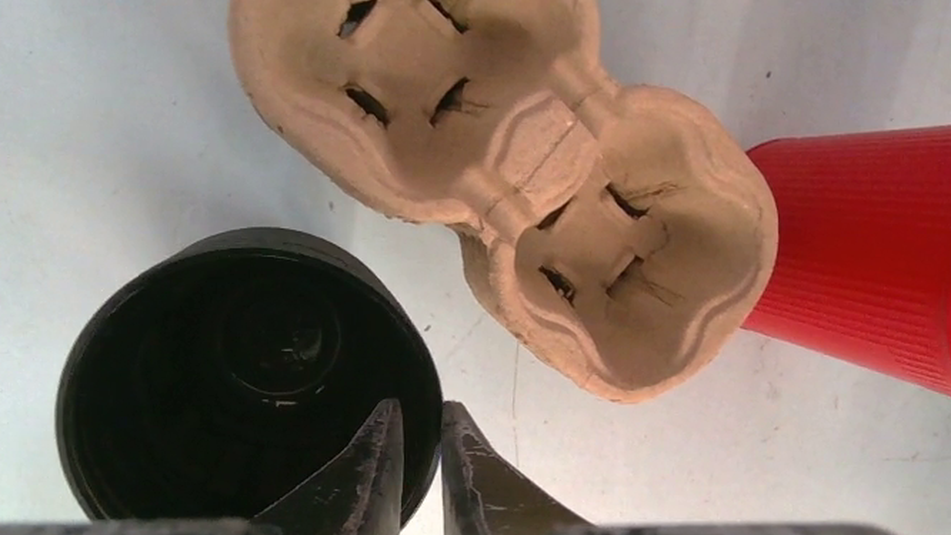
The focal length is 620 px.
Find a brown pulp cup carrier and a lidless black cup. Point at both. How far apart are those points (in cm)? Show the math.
Brown pulp cup carrier: at (447, 100), depth ≈ 24.0 cm
Lidless black cup: at (240, 357), depth ≈ 22.3 cm
Gap across the image ≈ 12.6 cm
Depth gap = 24.0 − 22.3 = 1.7 cm
Total distance = √(gap across the image² + depth gap²) = √(12.6² + 1.7²) = 12.7 cm
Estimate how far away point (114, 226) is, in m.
0.25
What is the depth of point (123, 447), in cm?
16.9
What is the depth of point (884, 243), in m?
0.23
